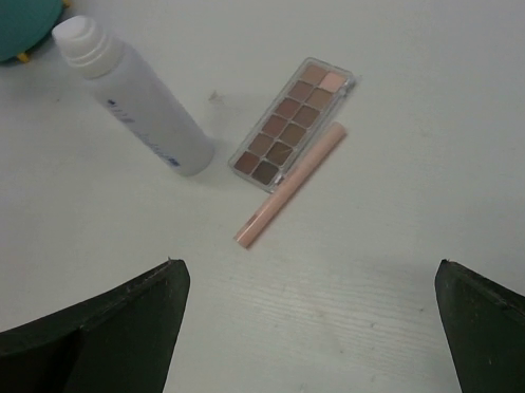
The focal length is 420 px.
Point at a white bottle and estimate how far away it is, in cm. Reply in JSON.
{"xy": [118, 76], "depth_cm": 26.5}
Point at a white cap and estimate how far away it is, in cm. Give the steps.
Pixel: (91, 50)
Endpoints: (69, 64), (101, 27)
Size in the image = sqrt((101 - 69)^2 + (64 - 27)^2) = 49 px
Physical size ≈ 3.0 cm
Distance from the camera = focal length * physical size / size in the image = 420 * 3.0 / 49 = 25.7 cm
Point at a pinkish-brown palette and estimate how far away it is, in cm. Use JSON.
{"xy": [299, 112], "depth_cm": 36.9}
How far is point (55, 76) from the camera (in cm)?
46.8
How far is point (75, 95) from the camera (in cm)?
44.9
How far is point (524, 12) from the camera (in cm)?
36.1
